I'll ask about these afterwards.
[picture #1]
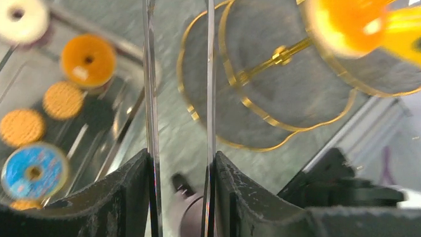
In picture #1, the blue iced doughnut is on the left.
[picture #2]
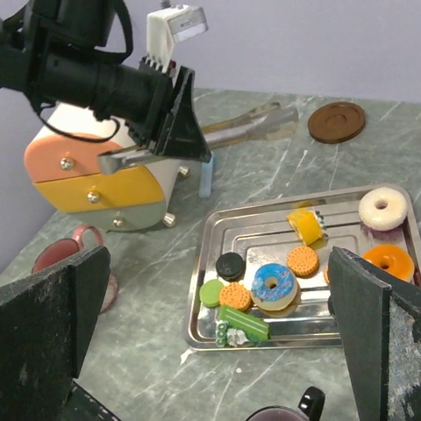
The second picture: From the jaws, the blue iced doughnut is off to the right as seen in the photo.
